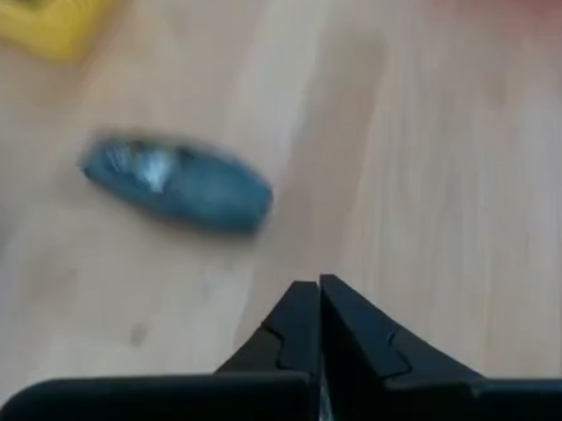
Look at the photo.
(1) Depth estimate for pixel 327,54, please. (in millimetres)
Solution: 303 millimetres
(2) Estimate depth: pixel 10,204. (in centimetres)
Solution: 24.1 centimetres
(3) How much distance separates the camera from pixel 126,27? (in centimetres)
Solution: 29.4 centimetres
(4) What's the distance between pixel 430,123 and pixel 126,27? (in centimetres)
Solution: 22.6 centimetres
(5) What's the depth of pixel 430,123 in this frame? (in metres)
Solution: 0.290 metres
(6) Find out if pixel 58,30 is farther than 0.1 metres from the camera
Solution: yes
